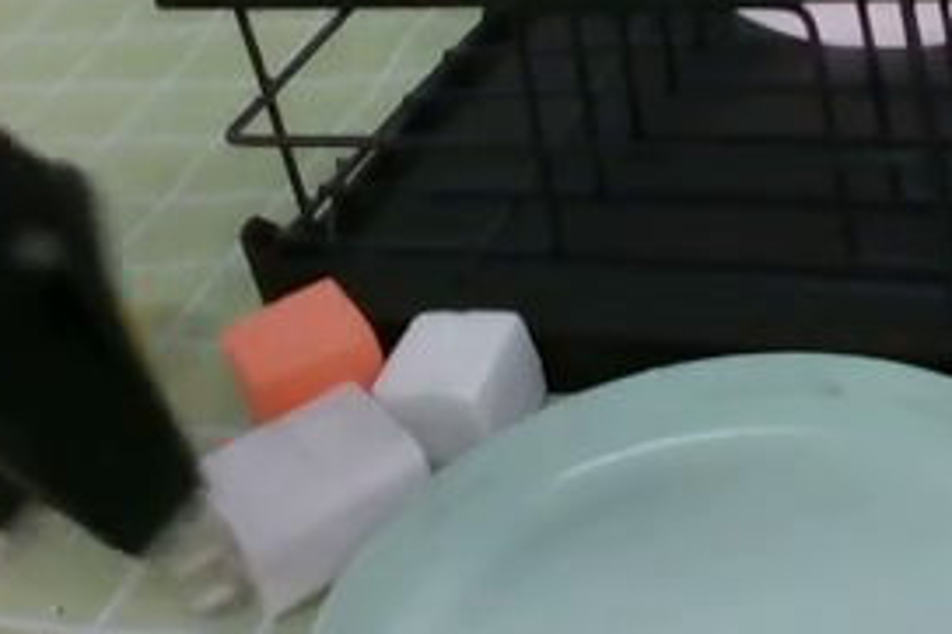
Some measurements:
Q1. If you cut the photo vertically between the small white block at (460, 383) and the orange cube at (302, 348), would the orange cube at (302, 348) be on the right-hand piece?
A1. no

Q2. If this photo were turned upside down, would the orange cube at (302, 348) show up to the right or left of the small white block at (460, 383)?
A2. right

